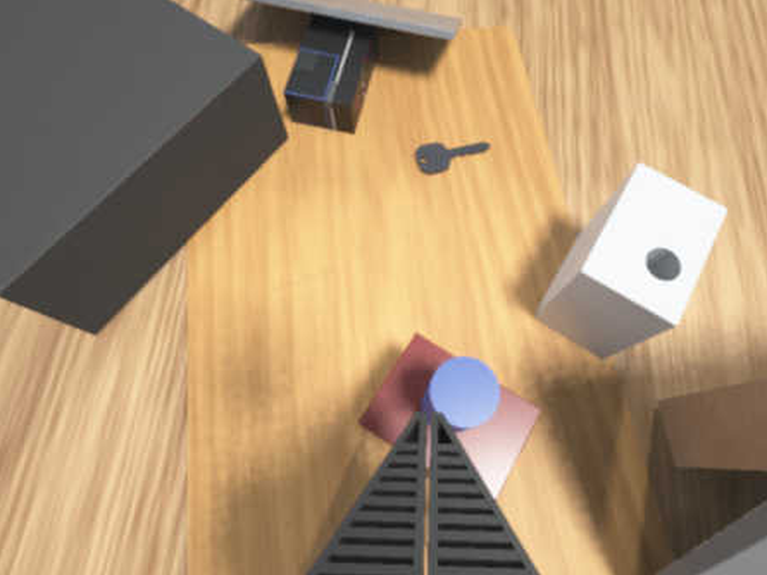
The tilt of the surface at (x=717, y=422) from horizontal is 90 degrees.
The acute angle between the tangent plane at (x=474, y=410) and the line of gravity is 90 degrees.
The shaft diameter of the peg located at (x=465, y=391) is 2.3 cm.
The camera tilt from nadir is 20 degrees.
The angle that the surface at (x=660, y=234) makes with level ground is 0 degrees.
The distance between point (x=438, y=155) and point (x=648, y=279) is 15.4 cm.
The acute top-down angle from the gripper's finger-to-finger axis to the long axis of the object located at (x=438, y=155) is 18 degrees.
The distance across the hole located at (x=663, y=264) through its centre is 1.6 cm.
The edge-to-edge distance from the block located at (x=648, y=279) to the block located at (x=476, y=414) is 5.5 cm.
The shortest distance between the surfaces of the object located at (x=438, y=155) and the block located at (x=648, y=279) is 8.0 cm.
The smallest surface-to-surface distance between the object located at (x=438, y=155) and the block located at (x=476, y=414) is 11.6 cm.
